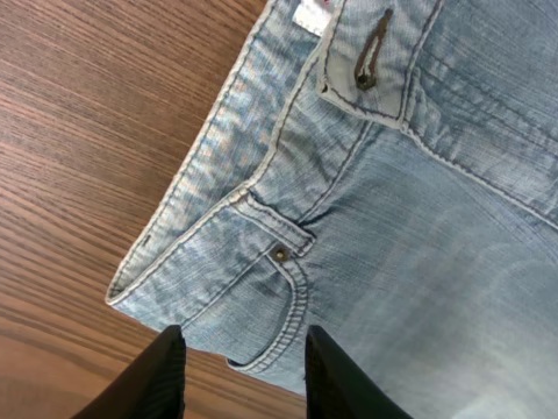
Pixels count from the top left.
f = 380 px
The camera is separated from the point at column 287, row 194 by 17.1 cm.
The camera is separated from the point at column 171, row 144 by 17.6 cm.
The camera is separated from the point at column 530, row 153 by 19.3 cm.
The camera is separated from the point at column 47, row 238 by 19.1 cm.
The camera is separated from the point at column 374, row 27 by 15.1 cm.
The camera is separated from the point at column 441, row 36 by 16.0 cm.
